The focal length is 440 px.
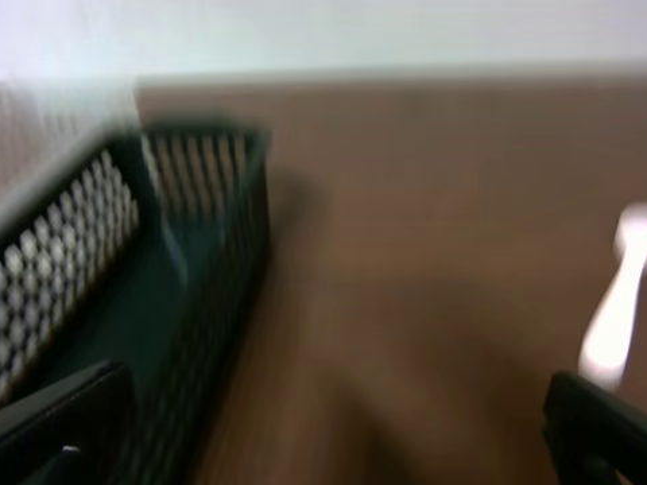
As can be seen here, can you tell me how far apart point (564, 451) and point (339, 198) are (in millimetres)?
302

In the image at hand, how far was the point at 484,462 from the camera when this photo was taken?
0.679 feet

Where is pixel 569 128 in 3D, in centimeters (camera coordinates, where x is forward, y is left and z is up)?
(43.1, -24.8, 11.5)

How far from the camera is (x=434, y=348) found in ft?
0.84

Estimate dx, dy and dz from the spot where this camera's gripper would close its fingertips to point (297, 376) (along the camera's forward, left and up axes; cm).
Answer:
(15.6, 1.7, -4.2)

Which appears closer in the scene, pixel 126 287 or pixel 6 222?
pixel 6 222

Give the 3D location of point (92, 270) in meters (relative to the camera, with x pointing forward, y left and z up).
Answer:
(0.295, 0.154, -0.018)

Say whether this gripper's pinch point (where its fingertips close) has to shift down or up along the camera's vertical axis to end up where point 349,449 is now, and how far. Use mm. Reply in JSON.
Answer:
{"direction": "down", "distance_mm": 69}

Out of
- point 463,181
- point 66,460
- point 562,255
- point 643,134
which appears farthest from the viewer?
point 643,134

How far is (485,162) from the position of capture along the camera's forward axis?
1.306ft

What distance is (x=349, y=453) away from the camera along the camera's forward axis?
217 mm

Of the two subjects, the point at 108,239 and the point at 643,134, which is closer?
the point at 108,239

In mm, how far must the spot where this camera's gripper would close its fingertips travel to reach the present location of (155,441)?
124

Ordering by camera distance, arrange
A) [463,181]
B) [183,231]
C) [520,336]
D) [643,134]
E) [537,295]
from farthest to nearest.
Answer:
1. [643,134]
2. [463,181]
3. [183,231]
4. [537,295]
5. [520,336]

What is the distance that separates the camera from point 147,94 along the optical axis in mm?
581

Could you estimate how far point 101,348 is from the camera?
27.4 cm

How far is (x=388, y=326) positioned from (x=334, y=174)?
7.04 inches

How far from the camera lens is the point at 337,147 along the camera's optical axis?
1.444ft

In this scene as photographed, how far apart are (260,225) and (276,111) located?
25.8 cm

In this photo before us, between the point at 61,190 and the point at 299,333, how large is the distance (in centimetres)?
17.0

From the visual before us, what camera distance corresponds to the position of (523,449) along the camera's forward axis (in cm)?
21.0

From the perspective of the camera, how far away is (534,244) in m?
0.31

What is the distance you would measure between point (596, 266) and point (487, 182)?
11.6 cm

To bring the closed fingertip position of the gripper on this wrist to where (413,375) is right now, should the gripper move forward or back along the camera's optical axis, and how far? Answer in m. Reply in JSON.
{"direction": "forward", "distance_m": 0.150}

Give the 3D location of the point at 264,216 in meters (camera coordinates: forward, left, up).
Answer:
(0.302, 0.040, 0.018)

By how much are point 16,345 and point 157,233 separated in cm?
13.0
